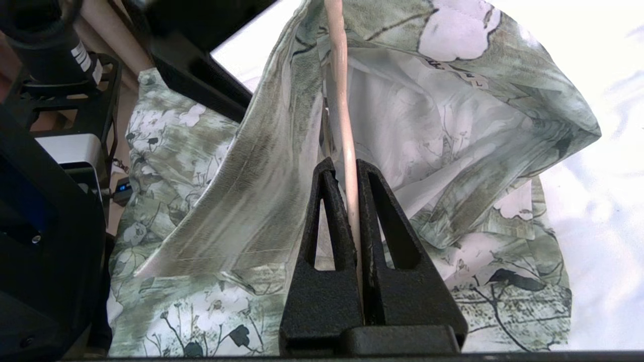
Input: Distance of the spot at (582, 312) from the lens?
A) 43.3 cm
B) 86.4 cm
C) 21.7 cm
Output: C) 21.7 cm
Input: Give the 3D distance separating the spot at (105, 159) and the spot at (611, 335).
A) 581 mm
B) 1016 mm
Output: A) 581 mm
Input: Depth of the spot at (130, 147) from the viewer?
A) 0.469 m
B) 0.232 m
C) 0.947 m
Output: A) 0.469 m
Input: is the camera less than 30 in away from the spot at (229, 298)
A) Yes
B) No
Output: A) Yes
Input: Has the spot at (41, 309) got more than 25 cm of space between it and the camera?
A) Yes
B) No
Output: A) Yes
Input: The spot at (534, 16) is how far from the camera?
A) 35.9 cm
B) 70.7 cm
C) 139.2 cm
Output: A) 35.9 cm
